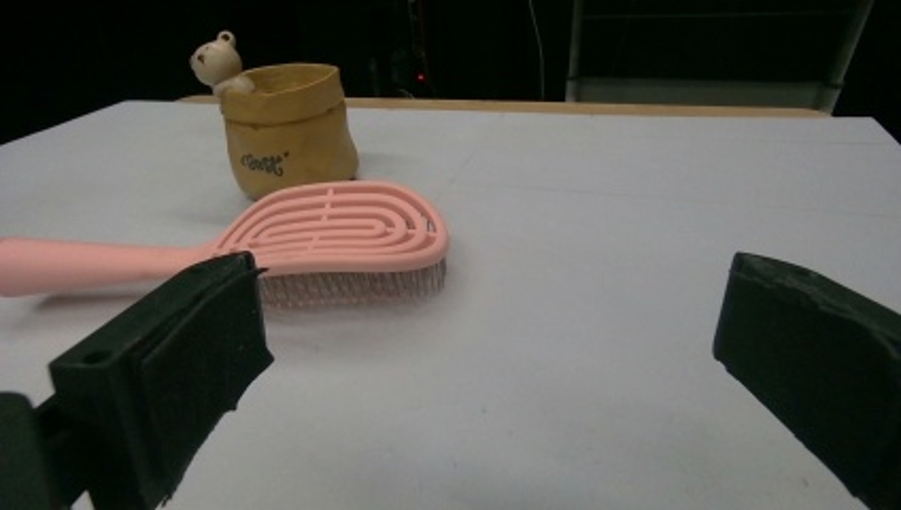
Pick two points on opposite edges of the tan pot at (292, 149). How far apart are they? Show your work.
Physical size ≈ 7.5 cm
Edges: (227, 139), (344, 115)
Size in pixels = √((344 − 227)² + (139 − 115)²) = 119 px
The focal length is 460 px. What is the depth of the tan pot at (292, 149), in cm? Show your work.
Distance = focal length × physical size / size in pixels = 460 × 7.5 / 119 = 29.0 cm
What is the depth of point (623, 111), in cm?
44.2
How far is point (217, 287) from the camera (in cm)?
7.4
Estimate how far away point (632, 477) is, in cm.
14.1
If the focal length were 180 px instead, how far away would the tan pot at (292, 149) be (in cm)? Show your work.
Distance = focal length × physical size / size in pixels = 180 × 7.5 / 119 = 11.3 cm
